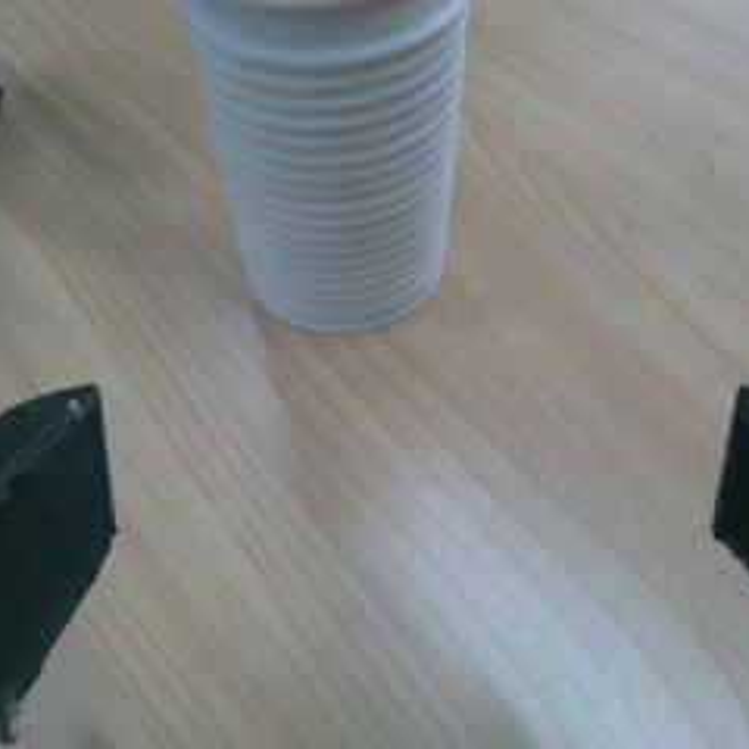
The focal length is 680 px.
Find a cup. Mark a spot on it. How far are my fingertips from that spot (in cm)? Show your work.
Where the fingertips would meet: pixel (405, 413), depth: about 11.2 cm
Cup: pixel (326, 73), depth: about 15.3 cm
Forward = object depth - fingertip depth = 15.3 - 11.2 = 4.1 cm
Right of the fingertips: about -1.4 cm
Down from the fingertips: about -7.4 cm
Straight-line distance = sqrt(forward^2 + right^2 + down^2) = sqrt(4.1^2 + (-1.4)^2 + (-7.4)^2) = 8.6 cm
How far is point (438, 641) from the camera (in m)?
0.173
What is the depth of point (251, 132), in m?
0.172
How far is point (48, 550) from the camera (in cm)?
7.4
